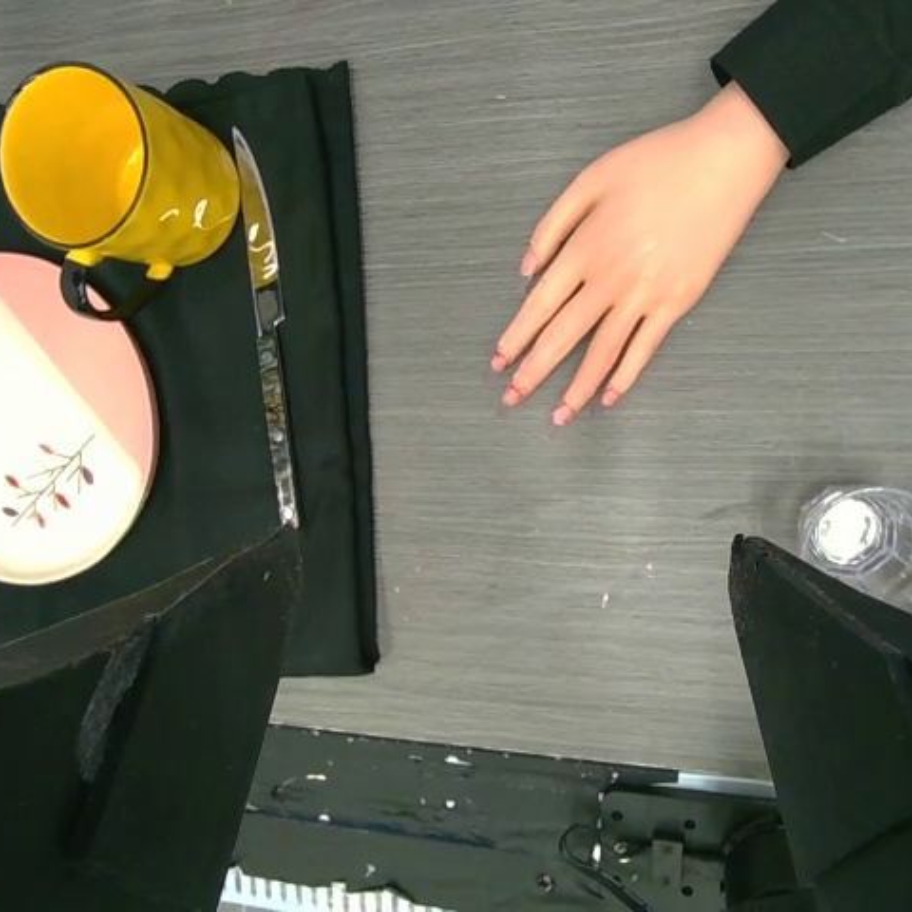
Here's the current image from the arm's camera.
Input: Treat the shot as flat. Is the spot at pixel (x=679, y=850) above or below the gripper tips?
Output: Below.
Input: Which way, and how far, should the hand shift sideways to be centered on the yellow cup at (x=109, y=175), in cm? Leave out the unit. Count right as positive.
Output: -23.7
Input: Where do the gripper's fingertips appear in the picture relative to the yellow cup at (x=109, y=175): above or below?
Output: Below.
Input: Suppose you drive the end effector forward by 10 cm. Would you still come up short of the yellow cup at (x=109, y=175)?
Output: Yes.
